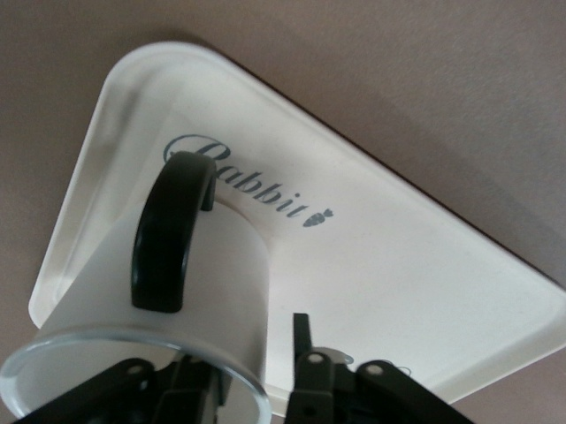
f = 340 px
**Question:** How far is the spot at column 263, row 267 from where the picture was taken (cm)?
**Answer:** 16.8 cm

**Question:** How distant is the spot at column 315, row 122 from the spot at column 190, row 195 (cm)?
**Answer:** 6.8 cm

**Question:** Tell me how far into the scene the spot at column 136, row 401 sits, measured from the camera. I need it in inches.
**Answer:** 4.1 in

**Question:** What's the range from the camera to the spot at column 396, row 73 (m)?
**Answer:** 0.139 m

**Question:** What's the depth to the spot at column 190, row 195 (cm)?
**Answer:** 10.2 cm

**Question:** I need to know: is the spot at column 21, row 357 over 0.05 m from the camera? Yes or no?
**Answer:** Yes

